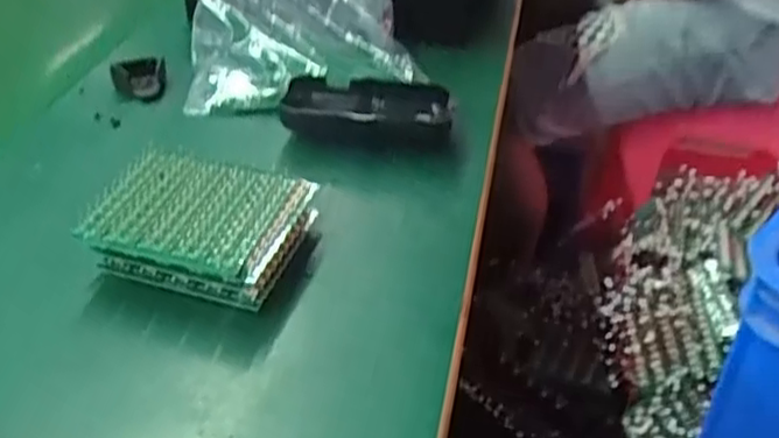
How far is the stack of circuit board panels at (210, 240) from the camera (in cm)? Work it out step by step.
Edge pixels: (90, 205), (294, 254)
Actual size ≈ 10.9 cm
Size in pixels = sqrt((294 - 90)^2 + (254 - 205)^2) = 210 px
Focal length ≈ 780 px
Depth = focal length * actual size / size in pixels = 780 * 10.9 / 210 = 40.5 cm
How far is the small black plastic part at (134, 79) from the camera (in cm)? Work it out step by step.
Edge pixels: (111, 78), (166, 78)
Actual size ≈ 3.9 cm
Size in pixels = 166 - 111 = 55 px
Depth = focal length * actual size / size in pixels = 780 * 3.9 / 55 = 55.3 cm
